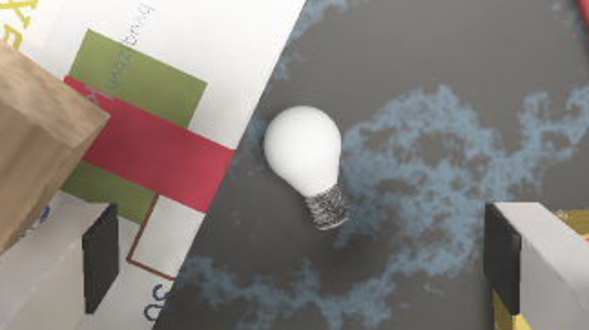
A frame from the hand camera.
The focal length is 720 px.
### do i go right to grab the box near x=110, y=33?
Nope

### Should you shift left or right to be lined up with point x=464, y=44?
Right

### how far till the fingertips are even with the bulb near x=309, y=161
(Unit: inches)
Approx. 2.8 inches

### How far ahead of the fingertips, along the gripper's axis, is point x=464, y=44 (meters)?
Approx. 0.096 meters

